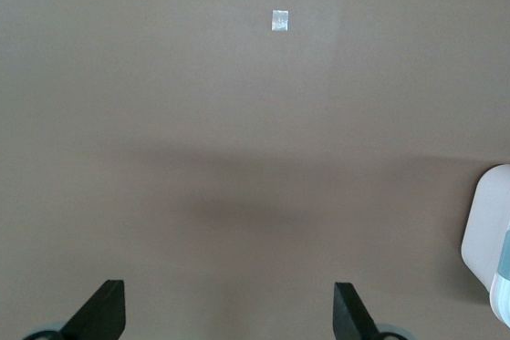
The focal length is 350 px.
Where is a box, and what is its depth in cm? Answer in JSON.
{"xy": [500, 248], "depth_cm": 48.2}
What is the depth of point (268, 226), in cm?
61.3
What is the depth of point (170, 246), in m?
0.627
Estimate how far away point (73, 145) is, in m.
0.589
